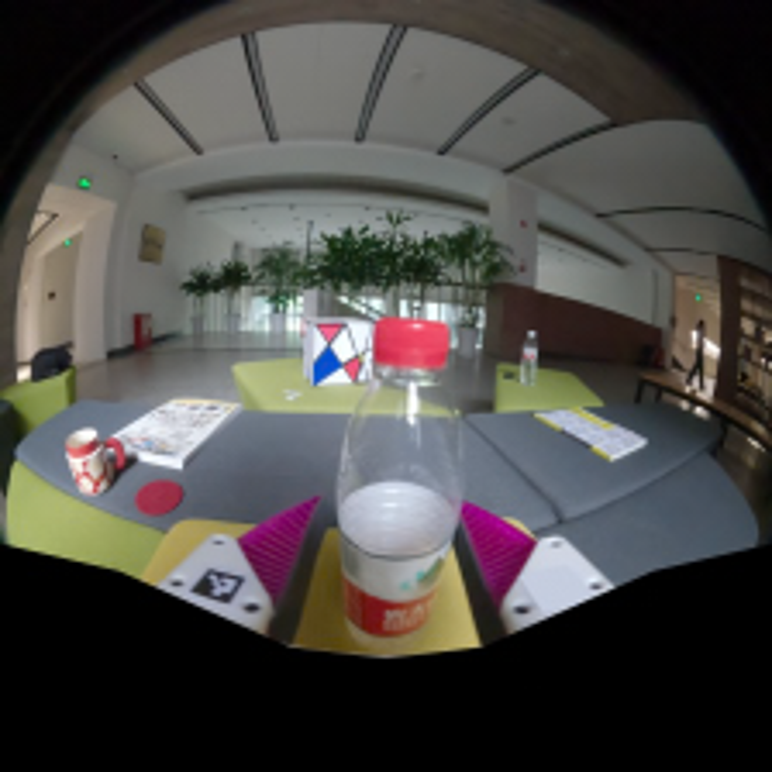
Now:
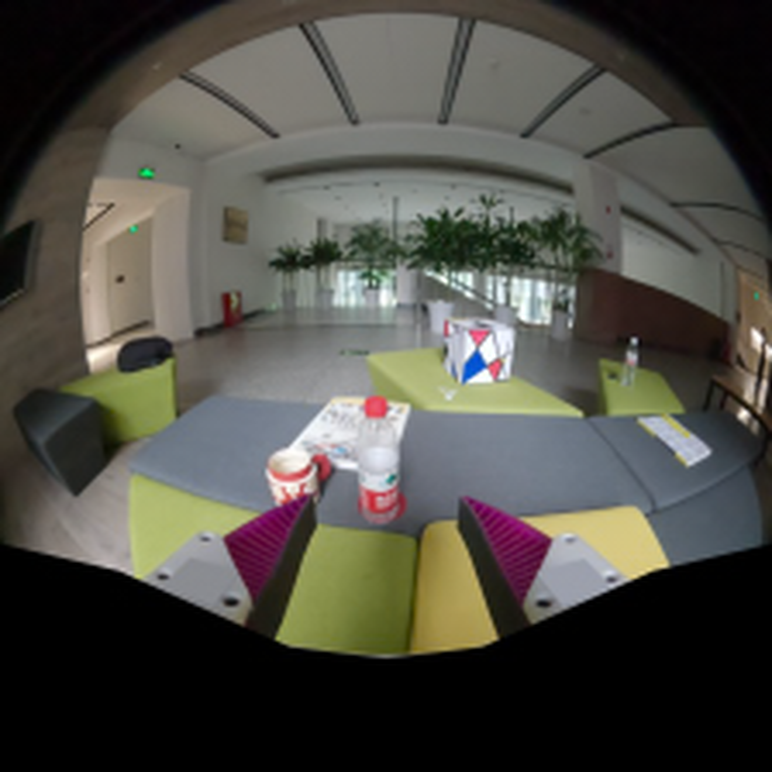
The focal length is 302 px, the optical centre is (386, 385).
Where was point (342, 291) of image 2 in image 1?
[250, 315]
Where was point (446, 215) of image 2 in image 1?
[349, 232]
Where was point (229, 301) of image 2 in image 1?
[140, 323]
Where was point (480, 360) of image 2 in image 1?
[334, 358]
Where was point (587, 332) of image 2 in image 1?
[497, 348]
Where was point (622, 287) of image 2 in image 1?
[535, 301]
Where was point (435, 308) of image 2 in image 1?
hidden
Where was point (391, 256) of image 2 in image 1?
[299, 280]
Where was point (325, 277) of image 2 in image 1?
[234, 301]
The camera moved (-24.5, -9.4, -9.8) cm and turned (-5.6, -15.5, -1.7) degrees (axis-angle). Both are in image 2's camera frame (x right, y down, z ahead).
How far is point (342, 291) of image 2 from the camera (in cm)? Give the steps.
In image 1: (250, 315)
Lens distortion: too large to triangulate
Depth ~ 647.6 cm
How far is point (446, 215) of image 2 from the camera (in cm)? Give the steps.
In image 1: (349, 232)
Lens distortion: too large to triangulate
Depth ~ 329.8 cm
